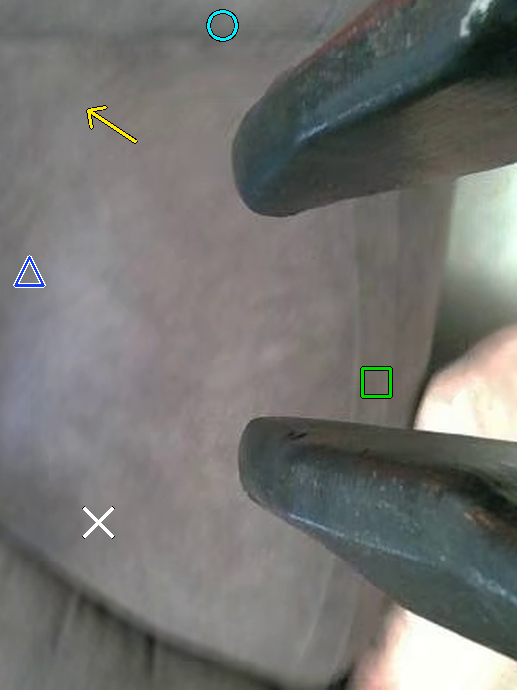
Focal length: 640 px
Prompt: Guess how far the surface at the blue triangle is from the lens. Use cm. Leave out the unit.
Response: 45.9

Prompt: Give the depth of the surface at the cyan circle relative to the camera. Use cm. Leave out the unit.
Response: 35.9

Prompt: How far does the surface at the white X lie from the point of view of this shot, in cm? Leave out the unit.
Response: 52.1

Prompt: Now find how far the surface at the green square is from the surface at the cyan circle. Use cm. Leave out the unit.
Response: 24.4

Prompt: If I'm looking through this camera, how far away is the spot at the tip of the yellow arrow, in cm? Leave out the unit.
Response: 40.1

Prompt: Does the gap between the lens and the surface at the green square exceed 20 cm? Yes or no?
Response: Yes.

